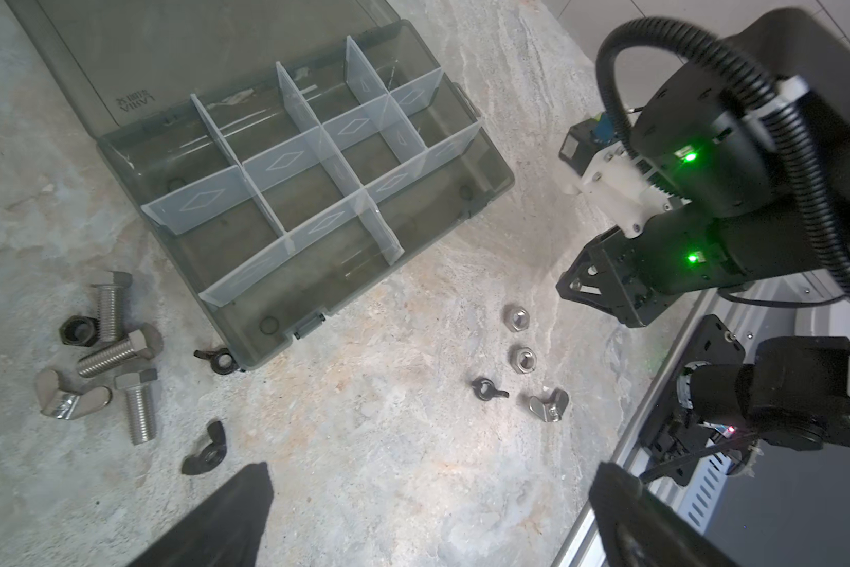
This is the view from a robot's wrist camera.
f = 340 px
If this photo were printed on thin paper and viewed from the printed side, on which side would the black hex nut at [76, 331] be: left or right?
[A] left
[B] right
[A] left
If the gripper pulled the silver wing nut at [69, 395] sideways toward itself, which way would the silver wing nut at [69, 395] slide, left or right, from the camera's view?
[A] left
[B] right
[B] right
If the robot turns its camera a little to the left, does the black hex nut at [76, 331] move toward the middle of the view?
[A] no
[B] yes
[B] yes
